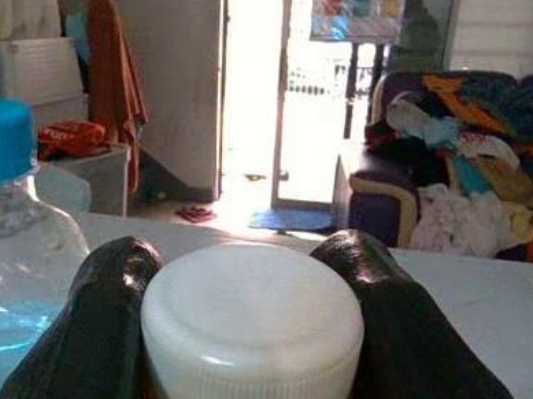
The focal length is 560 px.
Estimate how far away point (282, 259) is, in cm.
7.6
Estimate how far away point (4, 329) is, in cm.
12.8
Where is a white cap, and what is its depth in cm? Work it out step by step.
Location: (254, 327)
Edge pixels: (150, 360), (356, 360)
Apparent size = 356 - 150 = 206 px
Actual size: about 2.4 cm
Depth = focal length * actual size / apparent size = 560 * 2.4 / 206 = 6.5 cm
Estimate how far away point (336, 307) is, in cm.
6.9
